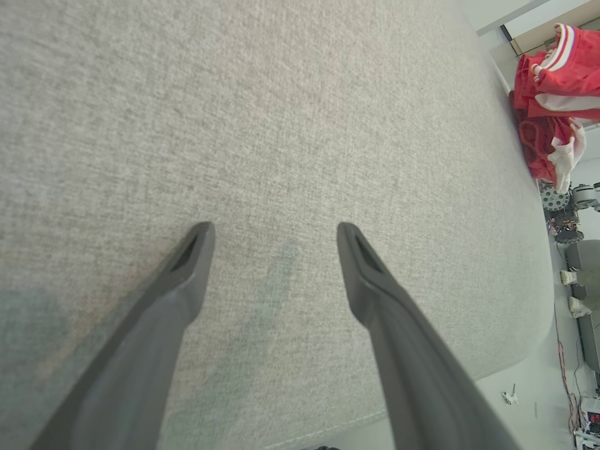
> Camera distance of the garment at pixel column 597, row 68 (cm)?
33.4 cm.
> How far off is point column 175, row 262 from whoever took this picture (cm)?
8.0 cm.
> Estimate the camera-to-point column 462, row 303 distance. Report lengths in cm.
23.2 cm.
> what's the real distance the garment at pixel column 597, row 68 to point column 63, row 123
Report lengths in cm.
47.9 cm.
